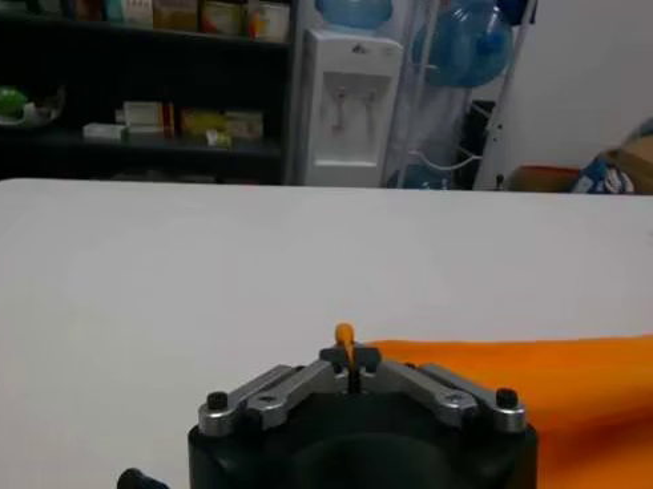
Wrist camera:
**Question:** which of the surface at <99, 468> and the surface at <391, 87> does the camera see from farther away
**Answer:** The surface at <391, 87>

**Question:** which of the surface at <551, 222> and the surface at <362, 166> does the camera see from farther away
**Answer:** The surface at <362, 166>

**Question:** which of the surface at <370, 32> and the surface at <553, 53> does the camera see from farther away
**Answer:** The surface at <553, 53>

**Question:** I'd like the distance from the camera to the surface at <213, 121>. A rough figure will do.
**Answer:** ~1.7 m

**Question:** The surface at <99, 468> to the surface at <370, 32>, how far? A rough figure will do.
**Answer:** ~1.6 m

